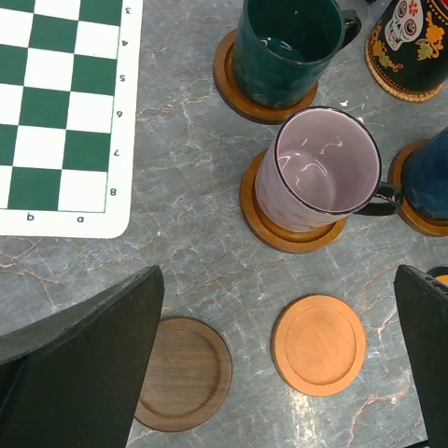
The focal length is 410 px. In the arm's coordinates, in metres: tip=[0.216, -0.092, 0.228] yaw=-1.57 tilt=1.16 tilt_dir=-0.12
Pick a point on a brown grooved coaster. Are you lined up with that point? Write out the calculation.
Brown grooved coaster: at (190, 364)
Where the gripper would land if lowered straight down: (212, 309)
Offset right in the image ≈ -0.017 m
Offset up in the image ≈ -0.045 m
Image right, in the arm's axes = (cos(yaw), sin(yaw)) = (cos(-1.57), sin(-1.57)) = (0.001, -1.000)
Image up, in the arm's axes = (-sin(yaw), cos(yaw)) = (1.000, 0.001)
Move = offset right × image right + offset up × image up = -0.017 × (0.001, -1.000) + (-0.045) × (1.000, 0.001) = (-0.045, 0.017) m
New position = tip + move = (0.216, -0.092) + (-0.045, 0.017) = (0.171, -0.075) m
Distance to move = √((-0.045)² + 0.017²) = 0.048 m
Lined up (within 0.02 m)? 0.048 ≥ 0.02, so no
